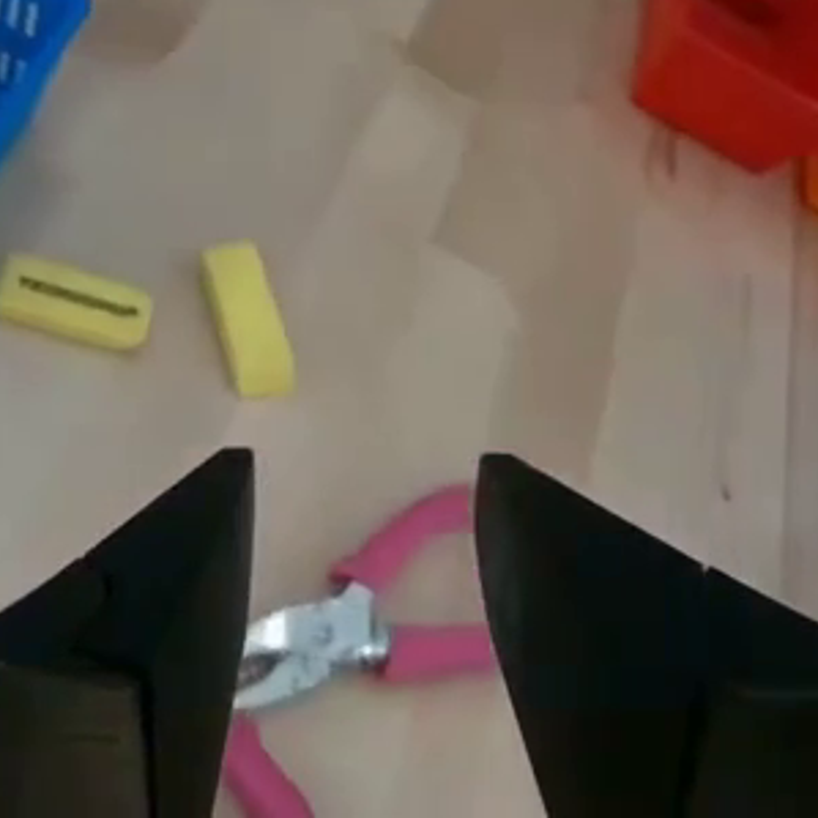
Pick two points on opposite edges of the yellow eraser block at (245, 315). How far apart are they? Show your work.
Physical size ≈ 5.9 cm
Edges: (223, 247), (272, 395)
Size in pixels = sqrt((272 - 223)^2 + (395 - 247)^2) = 156 px
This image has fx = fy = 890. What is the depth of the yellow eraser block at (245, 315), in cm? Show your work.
Depth = focal length * physical size / size in pixels = 890 * 5.9 / 156 = 33.7 cm
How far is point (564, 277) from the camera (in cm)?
40.8
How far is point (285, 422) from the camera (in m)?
0.328
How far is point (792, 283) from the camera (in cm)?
46.3
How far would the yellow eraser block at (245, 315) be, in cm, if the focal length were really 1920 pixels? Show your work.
Depth = focal length * physical size / size in pixels = 1920 * 5.9 / 156 = 72.6 cm
